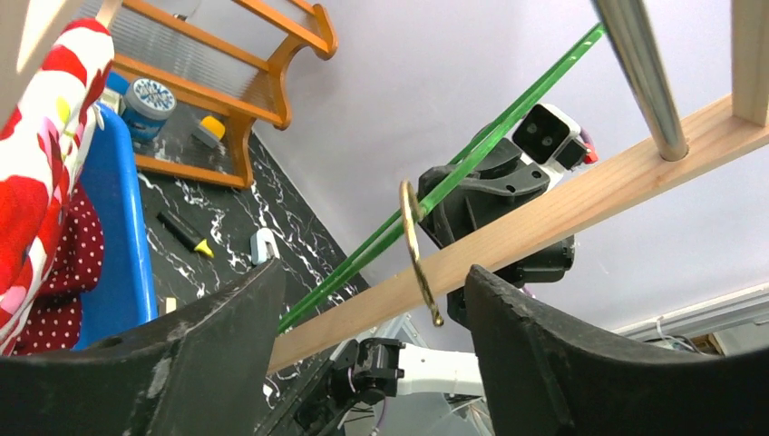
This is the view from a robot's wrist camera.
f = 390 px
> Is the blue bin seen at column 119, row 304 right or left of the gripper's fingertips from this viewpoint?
left
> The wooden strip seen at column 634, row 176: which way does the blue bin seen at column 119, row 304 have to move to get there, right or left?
right
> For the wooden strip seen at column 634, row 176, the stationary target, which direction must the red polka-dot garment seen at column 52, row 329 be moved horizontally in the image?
right
